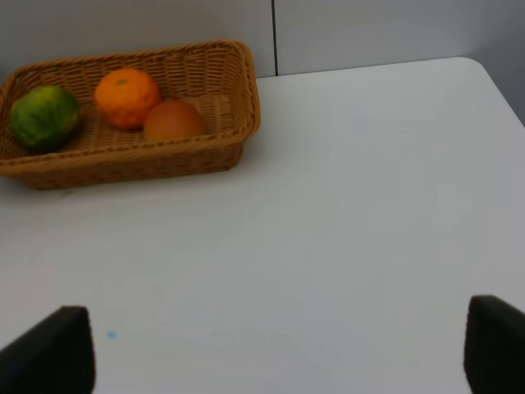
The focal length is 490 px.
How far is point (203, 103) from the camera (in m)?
0.628
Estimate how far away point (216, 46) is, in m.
0.605
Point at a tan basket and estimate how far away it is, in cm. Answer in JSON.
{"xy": [246, 89], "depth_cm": 54.9}
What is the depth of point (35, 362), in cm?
9.3
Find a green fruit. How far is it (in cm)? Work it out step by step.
Position in the image: (44, 116)
Edges: (16, 138), (75, 98)
Apparent size = sqrt((75 - 16)^2 + (138 - 98)^2) = 71 px
True size: about 7.7 cm
Depth = focal length * true size / apparent size = 490 * 7.7 / 71 = 53.1 cm
